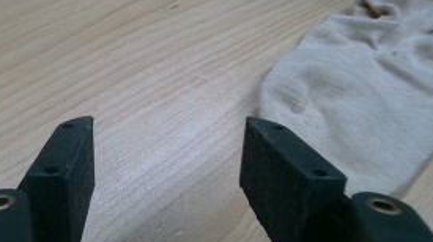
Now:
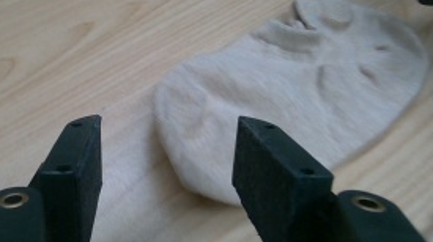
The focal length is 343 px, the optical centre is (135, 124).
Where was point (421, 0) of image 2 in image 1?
out of view
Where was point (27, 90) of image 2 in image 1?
out of view
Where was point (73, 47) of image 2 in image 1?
out of view
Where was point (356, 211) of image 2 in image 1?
on the gripper
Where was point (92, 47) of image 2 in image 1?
out of view
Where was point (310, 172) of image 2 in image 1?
on the gripper
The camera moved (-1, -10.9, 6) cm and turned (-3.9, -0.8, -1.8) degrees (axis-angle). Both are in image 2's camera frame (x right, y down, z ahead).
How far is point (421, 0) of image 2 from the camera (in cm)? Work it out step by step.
In image 1: out of view, so can't triangulate
Depth by eye ≈ 17.4 cm
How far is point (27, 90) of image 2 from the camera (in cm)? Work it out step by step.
In image 1: out of view, so can't triangulate
Depth by eye ≈ 17.2 cm
